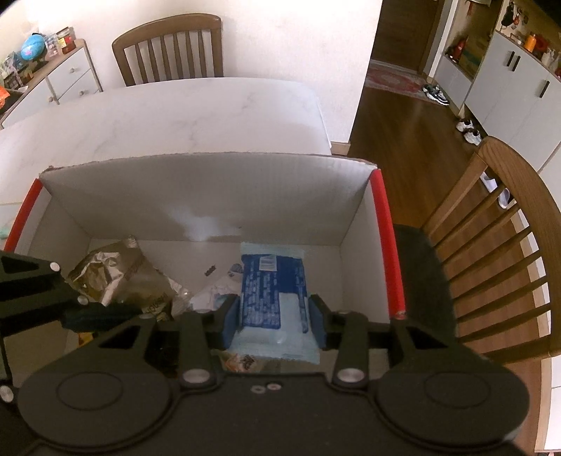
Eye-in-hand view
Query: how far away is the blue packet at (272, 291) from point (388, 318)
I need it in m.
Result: 0.067
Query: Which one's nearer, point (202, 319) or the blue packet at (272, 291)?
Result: point (202, 319)
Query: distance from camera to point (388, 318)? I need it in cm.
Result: 11.8
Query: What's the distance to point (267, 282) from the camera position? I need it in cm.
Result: 15.4
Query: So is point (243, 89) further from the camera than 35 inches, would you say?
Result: no
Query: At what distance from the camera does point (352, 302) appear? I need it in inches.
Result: 7.5
